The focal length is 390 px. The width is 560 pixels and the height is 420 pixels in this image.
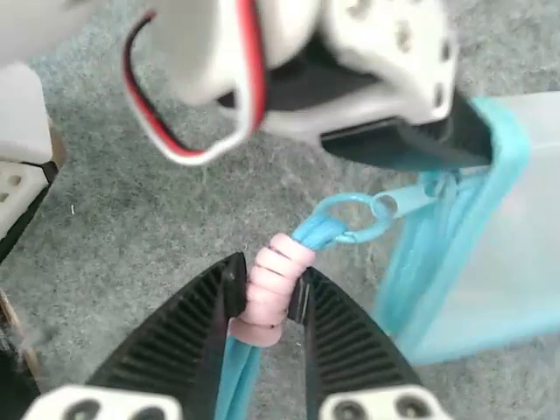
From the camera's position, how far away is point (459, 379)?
0.235m

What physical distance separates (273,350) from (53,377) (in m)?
0.114

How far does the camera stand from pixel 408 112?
8.7 cm

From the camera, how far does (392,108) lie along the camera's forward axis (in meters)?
0.086

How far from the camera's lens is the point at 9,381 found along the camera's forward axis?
0.644 feet

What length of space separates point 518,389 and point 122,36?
306mm

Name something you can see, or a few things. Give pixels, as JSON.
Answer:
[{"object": "pull ring", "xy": [350, 220]}]

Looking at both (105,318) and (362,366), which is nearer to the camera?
(362,366)

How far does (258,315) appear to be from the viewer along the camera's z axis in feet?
0.409

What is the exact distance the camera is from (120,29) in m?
0.210

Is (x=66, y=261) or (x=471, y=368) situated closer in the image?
(x=66, y=261)

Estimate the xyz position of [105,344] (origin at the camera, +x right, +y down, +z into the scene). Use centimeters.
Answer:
(-9.5, 7.0, 20.7)

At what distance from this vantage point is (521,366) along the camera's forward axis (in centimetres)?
24.1

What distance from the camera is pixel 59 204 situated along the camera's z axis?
0.204 meters

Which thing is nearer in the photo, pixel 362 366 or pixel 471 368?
pixel 362 366

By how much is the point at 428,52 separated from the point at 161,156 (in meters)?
0.161

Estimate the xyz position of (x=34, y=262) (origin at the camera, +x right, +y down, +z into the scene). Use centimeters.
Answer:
(-13.0, 2.7, 20.3)

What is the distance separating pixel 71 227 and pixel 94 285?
3.2 cm
